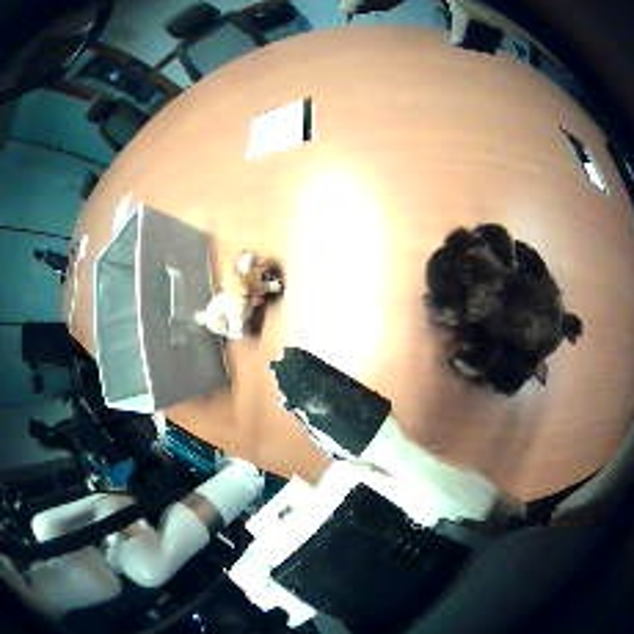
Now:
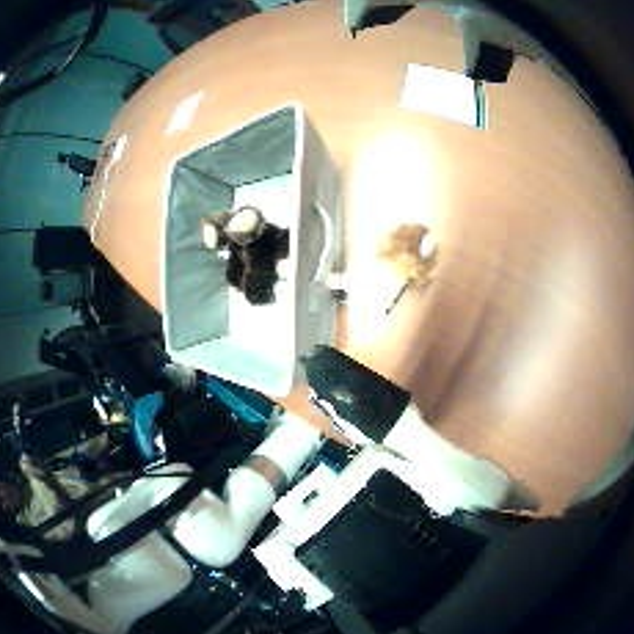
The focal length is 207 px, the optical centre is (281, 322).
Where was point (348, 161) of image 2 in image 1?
[214, 221]
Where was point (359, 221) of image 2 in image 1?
[225, 267]
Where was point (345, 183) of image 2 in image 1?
[213, 242]
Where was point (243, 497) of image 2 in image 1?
[176, 531]
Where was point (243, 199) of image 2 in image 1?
hidden
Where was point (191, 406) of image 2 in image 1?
[162, 470]
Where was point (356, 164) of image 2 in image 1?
[218, 224]
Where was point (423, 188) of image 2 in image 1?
[263, 221]
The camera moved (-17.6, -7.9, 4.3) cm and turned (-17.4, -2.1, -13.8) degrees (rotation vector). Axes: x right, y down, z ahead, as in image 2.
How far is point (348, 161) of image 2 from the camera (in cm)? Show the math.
In image 1: (214, 221)
Lens distortion: too large to triangulate
Depth by eye ≈ 28.2 cm
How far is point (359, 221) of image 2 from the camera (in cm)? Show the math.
In image 1: (225, 267)
Lens distortion: too large to triangulate
Depth by eye ≈ 29.5 cm
